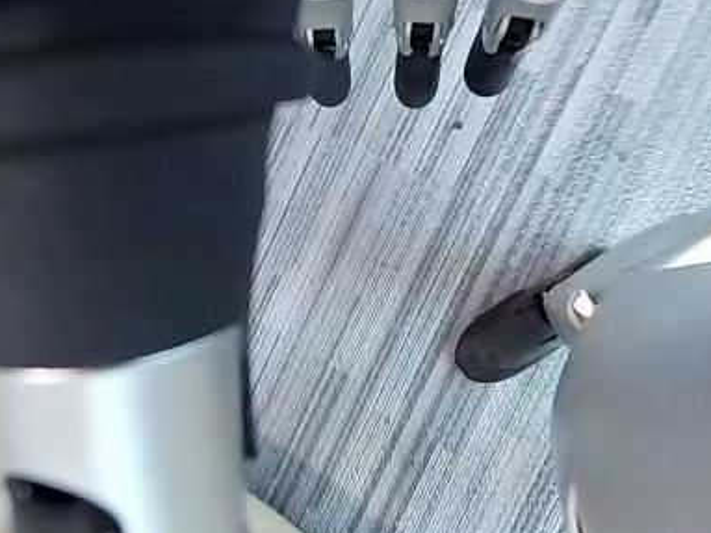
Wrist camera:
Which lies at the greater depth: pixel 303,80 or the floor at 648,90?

the floor at 648,90

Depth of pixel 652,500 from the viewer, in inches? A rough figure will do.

roughly 6 in

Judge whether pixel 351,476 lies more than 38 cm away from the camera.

yes

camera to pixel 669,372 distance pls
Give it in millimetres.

roughly 173 mm

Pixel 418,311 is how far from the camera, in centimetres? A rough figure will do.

roughly 61 cm

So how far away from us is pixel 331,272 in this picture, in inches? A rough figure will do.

roughly 25 in

